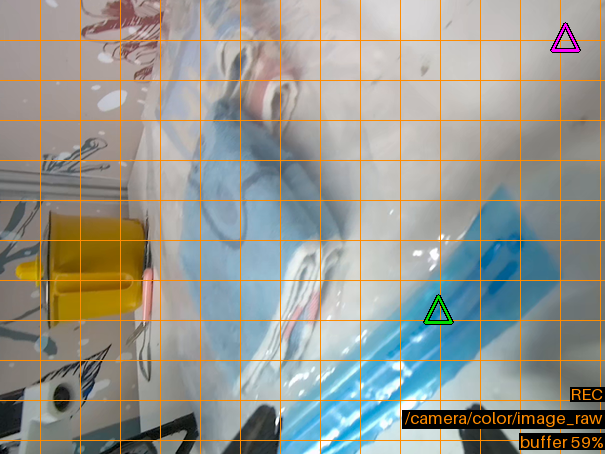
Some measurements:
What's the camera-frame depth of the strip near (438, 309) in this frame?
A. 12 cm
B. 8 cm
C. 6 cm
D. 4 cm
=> A.
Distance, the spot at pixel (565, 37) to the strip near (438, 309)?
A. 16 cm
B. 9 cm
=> B.
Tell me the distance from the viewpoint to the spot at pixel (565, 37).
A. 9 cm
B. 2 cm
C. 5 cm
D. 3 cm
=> A.
